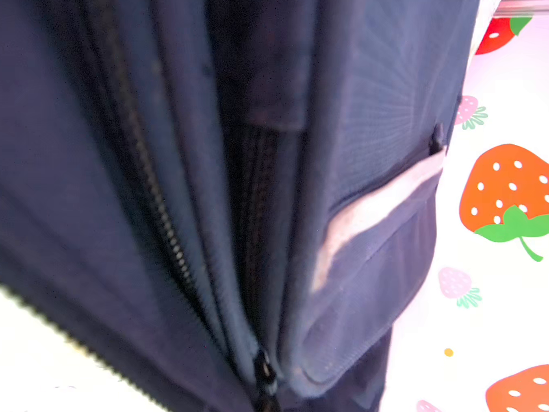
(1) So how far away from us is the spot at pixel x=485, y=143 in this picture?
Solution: roughly 648 mm
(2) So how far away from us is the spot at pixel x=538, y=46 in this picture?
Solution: roughly 629 mm
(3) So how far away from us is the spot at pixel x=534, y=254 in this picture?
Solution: roughly 577 mm
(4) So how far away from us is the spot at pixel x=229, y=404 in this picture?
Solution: roughly 78 mm
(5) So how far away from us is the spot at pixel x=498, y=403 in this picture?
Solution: roughly 569 mm
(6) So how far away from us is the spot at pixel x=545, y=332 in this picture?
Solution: roughly 551 mm
